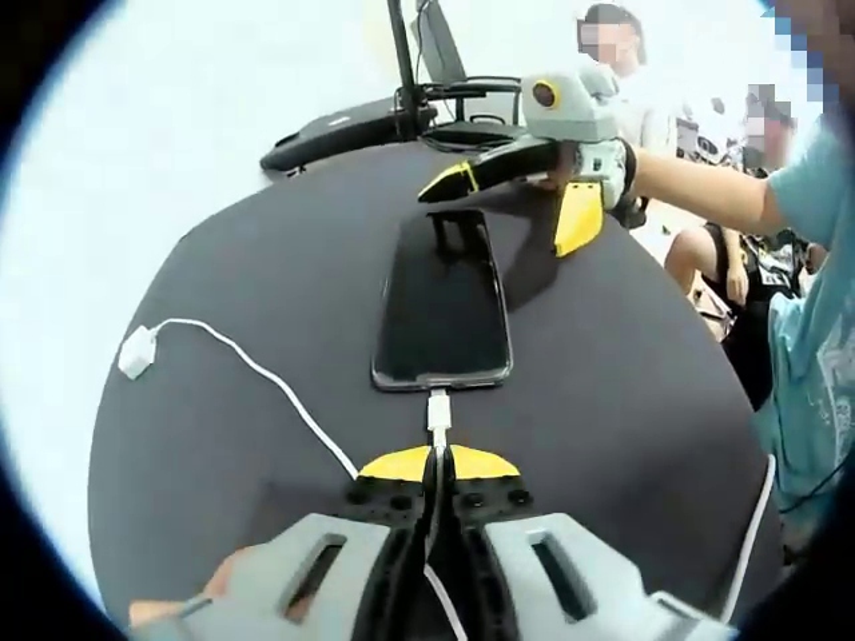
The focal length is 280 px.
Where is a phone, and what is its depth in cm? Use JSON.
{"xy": [442, 306], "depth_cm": 17.6}
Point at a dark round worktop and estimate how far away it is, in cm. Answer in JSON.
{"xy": [241, 254], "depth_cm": 28.1}
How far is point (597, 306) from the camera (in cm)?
16.2
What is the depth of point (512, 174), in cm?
23.1
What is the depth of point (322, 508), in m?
0.107
